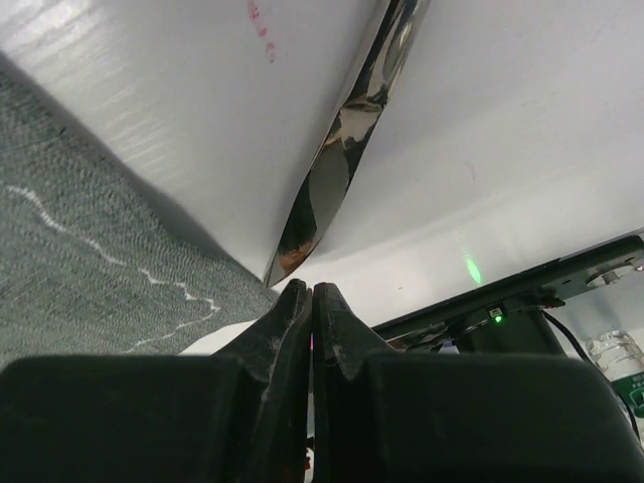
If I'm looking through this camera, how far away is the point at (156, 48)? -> 7.1 cm
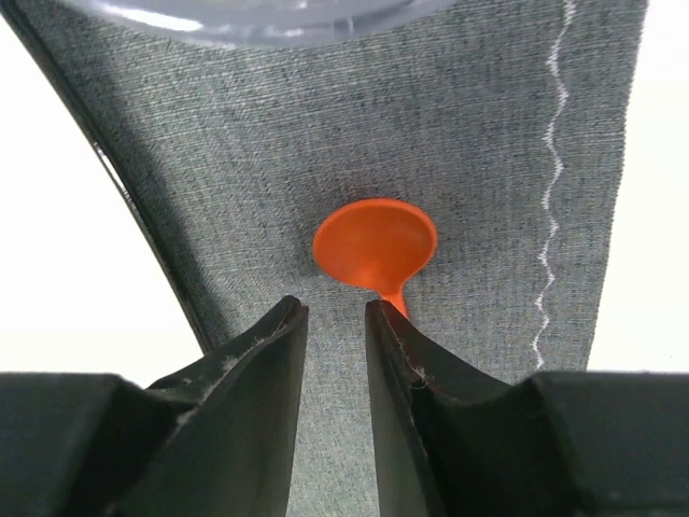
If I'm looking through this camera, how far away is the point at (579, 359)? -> 18.0 cm
